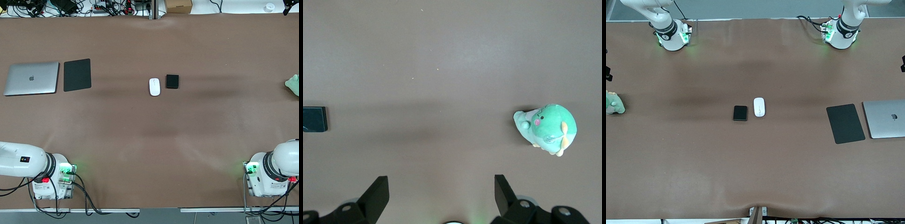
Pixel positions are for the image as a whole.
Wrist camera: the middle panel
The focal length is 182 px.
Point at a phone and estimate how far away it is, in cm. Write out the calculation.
Pixel: (313, 120)
Opposite edges: (315, 106), (315, 132)
Size in the image = 132 - 106 = 26 px
Physical size ≈ 8.6 cm
Distance from the camera = focal length × physical size / size in the image = 182 × 8.6 / 26 = 60.2 cm
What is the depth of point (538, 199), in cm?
66.9
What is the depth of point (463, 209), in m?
0.67
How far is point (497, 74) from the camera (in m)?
0.57
